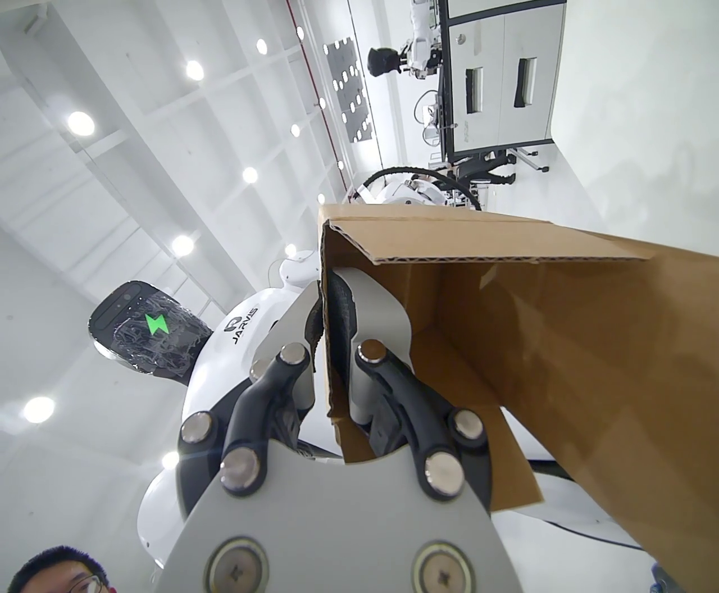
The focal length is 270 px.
Of the two, the spot at pixel (329, 50) and the spot at pixel (313, 336), which one is farther back?
the spot at pixel (329, 50)
Of the two, the spot at pixel (239, 14) and the spot at pixel (506, 127), which one is farther back?
the spot at pixel (239, 14)
Of the two, the spot at pixel (217, 163) and the spot at pixel (283, 186), which one is farther back?
the spot at pixel (283, 186)
Tell me the distance from the camera to the spot at pixel (128, 150). Say it as you would aloud.
ten feet
Please estimate how far the spot at pixel (128, 150) lies from the spot at pixel (217, 163). Say it as you would aloud.
four feet
Any idea how far the spot at pixel (239, 14) is from the spot at pixel (283, 186)? Say it as you would aloud.
ten feet
